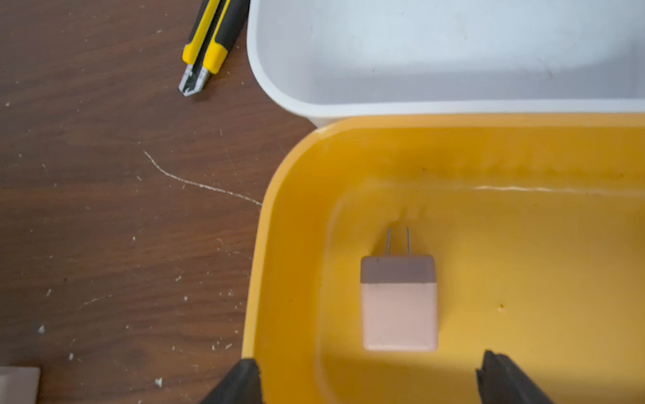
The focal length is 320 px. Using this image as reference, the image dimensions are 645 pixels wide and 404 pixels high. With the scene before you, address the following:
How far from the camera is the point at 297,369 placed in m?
0.185

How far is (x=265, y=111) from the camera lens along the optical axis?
26.4 centimetres

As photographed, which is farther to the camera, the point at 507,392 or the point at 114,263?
the point at 114,263

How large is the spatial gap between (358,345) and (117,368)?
0.174m

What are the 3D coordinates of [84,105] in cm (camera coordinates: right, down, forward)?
(-21.3, -8.3, 32.1)

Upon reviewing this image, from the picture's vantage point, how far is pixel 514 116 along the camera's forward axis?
5.28 inches

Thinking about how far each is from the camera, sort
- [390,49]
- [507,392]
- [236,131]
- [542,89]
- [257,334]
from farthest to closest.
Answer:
[236,131], [390,49], [542,89], [257,334], [507,392]

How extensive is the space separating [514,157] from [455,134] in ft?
0.140

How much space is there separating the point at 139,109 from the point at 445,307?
0.291 metres

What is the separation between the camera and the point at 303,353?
193 millimetres

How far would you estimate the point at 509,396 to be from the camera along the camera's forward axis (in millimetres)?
71

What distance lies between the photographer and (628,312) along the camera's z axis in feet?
0.528

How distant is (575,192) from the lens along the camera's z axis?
177 millimetres

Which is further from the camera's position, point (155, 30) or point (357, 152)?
point (155, 30)

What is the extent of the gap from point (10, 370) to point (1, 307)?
5.9 cm

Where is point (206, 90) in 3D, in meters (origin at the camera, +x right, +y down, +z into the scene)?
(-0.096, -0.088, 0.285)

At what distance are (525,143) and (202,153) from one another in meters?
0.230

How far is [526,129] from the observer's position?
0.449 ft

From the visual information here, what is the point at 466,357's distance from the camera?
7.12 inches

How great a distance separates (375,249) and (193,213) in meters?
0.144

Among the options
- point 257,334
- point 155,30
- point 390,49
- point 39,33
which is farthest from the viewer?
point 39,33

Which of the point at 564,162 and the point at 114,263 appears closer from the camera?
the point at 564,162

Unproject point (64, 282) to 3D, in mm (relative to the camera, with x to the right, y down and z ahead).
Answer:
(-197, 58, 279)
